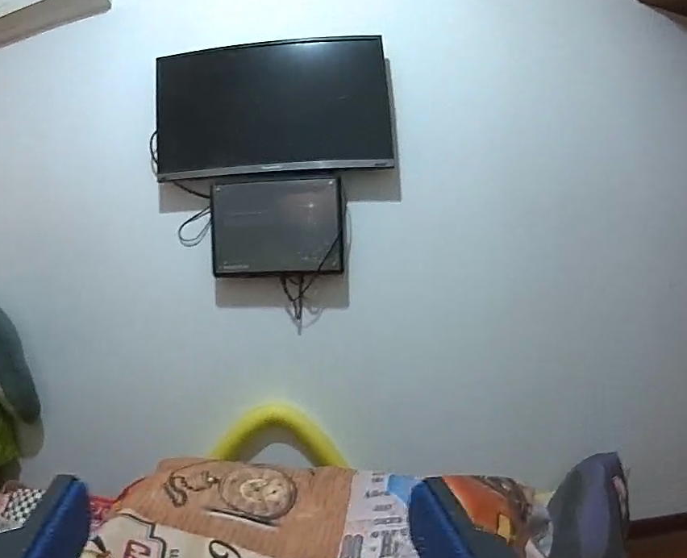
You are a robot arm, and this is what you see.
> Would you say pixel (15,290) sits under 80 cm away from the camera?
no
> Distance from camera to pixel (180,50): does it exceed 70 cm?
yes
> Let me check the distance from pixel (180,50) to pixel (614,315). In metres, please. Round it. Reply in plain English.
From pixel (180,50) to pixel (614,315) it is 1.69 m.
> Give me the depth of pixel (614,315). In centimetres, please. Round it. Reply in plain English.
From the lens, pixel (614,315) is about 151 cm away.
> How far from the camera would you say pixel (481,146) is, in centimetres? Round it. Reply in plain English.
The range from the camera to pixel (481,146) is 151 cm.
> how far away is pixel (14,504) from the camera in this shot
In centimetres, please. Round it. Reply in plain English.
In camera coordinates, pixel (14,504) has a depth of 87 cm.
